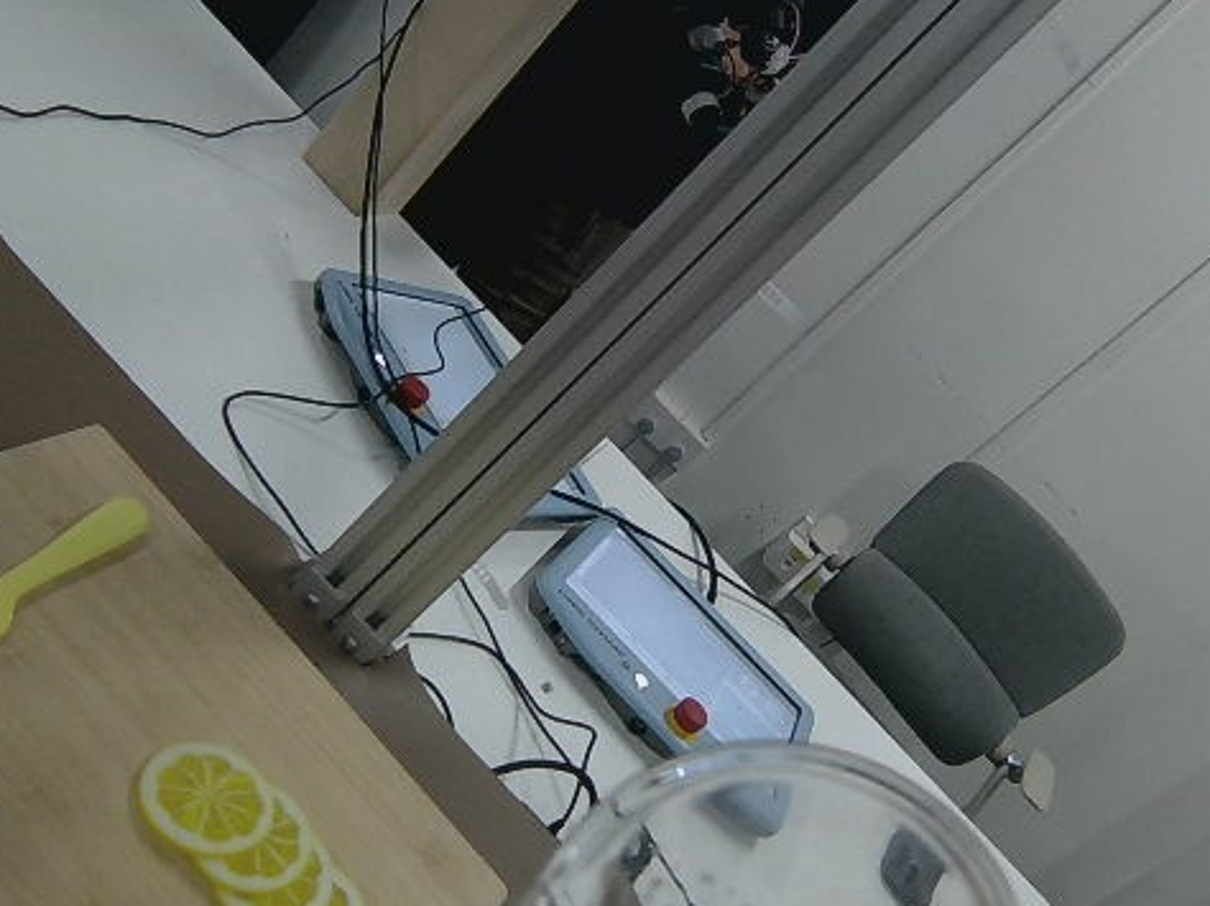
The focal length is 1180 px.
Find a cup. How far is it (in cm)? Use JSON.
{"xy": [874, 904], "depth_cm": 21.8}
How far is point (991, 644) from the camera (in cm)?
214.0
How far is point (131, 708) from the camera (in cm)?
52.3
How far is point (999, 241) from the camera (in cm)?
238.4
